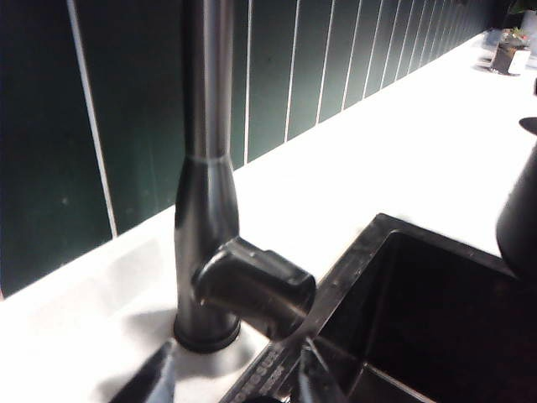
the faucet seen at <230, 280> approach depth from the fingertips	10.0 centimeters
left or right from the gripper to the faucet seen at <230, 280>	left
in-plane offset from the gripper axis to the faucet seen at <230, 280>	left by 1.7 centimeters, down by 6.2 centimeters
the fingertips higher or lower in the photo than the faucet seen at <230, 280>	lower
